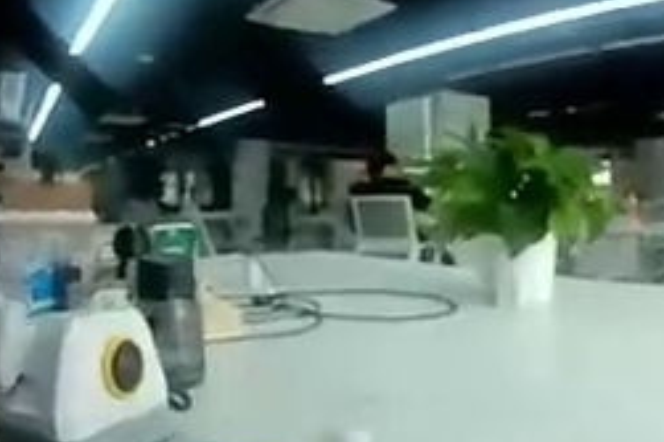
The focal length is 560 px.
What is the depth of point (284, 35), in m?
4.717
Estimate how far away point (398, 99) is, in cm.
574.7
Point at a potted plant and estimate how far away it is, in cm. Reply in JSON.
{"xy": [511, 191], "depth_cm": 92.5}
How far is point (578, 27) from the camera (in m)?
4.448
